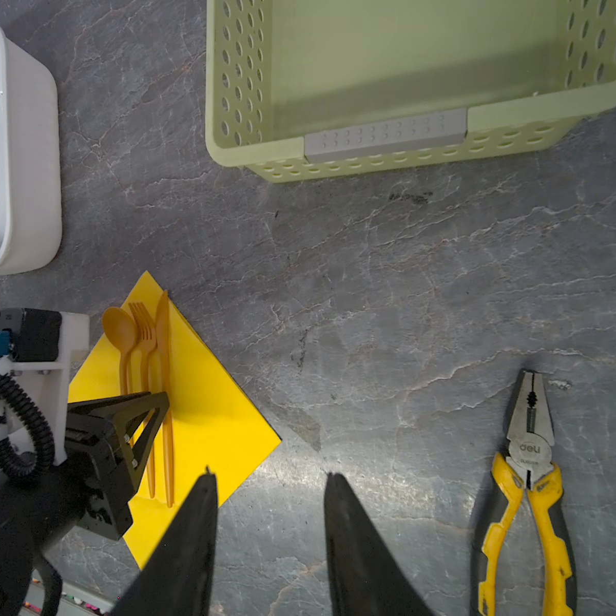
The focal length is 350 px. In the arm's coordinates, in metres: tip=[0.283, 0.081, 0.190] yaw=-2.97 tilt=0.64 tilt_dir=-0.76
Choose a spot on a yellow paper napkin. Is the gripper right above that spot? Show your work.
Yellow paper napkin: pixel (218, 422)
Where the gripper would land: (363, 376)
Offset right in the picture ≈ -0.126 m
Offset up in the picture ≈ -0.045 m
Picture right, in the arm's axes = (cos(yaw), sin(yaw)) = (cos(-2.97), sin(-2.97)) = (-0.985, -0.171)
Picture up, in the arm's axes = (-sin(yaw), cos(yaw)) = (0.171, -0.985)
Move = offset right · picture right + offset up · picture up = -0.126 · (-0.985, -0.171) + (-0.045) · (0.171, -0.985) = (0.116, 0.066) m
Goal = tip + move = (0.283, 0.081) + (0.116, 0.066) = (0.399, 0.147) m
Distance to move = √(0.116² + 0.066²) = 0.133 m
Lined up (within 0.02 m)? 0.133 ≥ 0.02, so no
